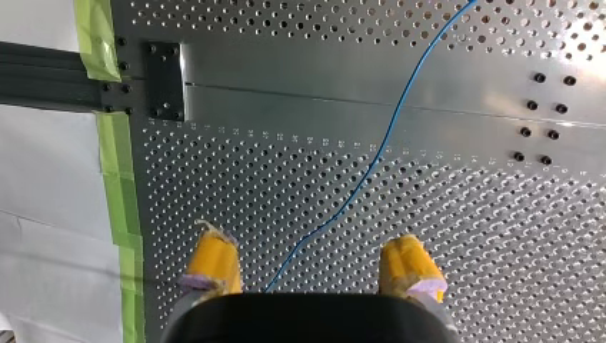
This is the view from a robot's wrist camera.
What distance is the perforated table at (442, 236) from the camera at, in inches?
22.0 inches
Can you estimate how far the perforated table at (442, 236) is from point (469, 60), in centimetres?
22.1 centimetres
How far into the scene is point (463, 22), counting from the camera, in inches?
18.1 inches
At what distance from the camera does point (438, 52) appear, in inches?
18.8 inches
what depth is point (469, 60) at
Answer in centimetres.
47.4 centimetres
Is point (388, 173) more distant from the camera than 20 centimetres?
Yes
